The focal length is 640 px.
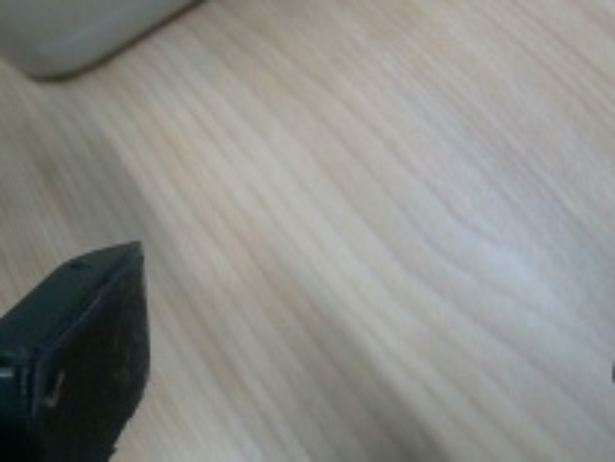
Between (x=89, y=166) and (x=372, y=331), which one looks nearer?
(x=372, y=331)

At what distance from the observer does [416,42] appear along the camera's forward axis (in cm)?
19.8

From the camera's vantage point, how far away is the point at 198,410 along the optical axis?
0.153 m

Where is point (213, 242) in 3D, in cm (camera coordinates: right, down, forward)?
(-2.6, 0.3, 17.7)

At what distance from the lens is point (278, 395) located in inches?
5.94

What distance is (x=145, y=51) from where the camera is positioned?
0.222 m

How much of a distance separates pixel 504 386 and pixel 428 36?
11.1 centimetres

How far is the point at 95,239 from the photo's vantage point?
0.609ft

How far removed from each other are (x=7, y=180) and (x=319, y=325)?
11.6 centimetres

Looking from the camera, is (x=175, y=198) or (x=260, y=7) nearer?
(x=175, y=198)

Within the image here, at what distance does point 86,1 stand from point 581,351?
6.86 inches

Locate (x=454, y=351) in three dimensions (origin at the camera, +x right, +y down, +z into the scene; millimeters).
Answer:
(34, 28, 147)

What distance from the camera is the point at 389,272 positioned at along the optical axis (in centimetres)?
16.1

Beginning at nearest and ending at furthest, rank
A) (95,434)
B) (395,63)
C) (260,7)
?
(95,434) < (395,63) < (260,7)

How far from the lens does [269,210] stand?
17.8 centimetres

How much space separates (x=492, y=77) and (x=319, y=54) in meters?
0.055

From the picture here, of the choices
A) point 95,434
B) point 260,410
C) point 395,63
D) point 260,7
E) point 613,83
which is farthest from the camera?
point 260,7

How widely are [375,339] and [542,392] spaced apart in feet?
0.130

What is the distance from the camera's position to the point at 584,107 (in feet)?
0.569

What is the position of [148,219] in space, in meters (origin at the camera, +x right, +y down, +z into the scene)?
(-0.046, -0.003, 0.186)

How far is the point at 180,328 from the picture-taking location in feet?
0.543

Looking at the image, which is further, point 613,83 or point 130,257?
point 613,83

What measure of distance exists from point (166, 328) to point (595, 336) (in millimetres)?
105
